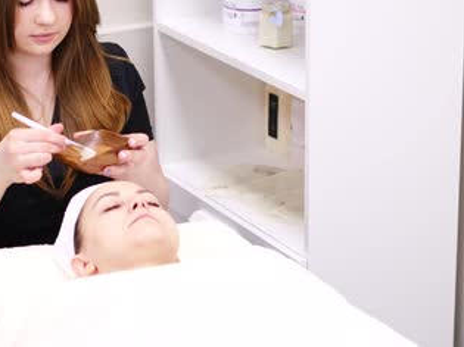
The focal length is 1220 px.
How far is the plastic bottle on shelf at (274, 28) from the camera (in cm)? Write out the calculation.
Endpoints: (276, 1), (276, 49)
Actual span ≈ 8.9 cm
Span in the image = 49 - 1 = 48 px
Distance = focal length × actual span / span in the image = 1220 × 8.9 / 48 = 226.2 cm
